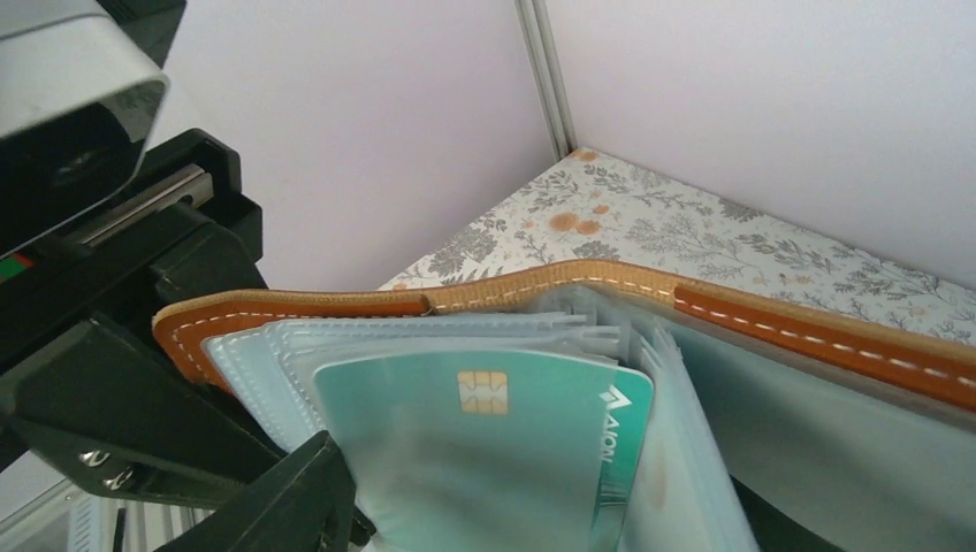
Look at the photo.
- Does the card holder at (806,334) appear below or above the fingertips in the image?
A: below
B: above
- B: above
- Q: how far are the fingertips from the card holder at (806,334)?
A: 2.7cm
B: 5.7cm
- B: 5.7cm
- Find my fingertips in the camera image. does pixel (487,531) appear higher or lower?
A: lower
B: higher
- A: lower
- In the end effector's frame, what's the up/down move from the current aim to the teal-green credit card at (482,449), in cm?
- up by 1.2cm
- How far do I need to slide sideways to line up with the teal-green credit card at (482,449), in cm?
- left by 0.3cm
